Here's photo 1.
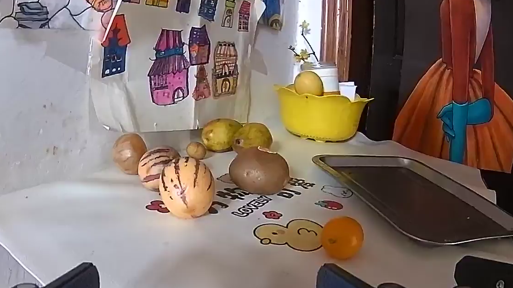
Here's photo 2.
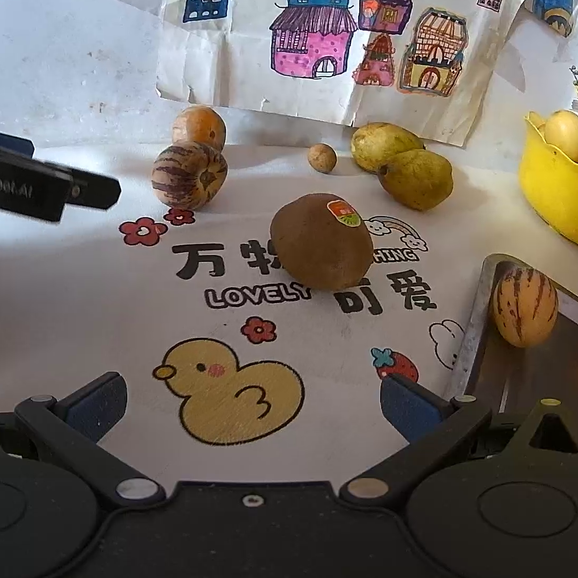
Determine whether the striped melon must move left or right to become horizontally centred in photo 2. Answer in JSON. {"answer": "left"}
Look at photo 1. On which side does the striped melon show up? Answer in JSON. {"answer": "left"}
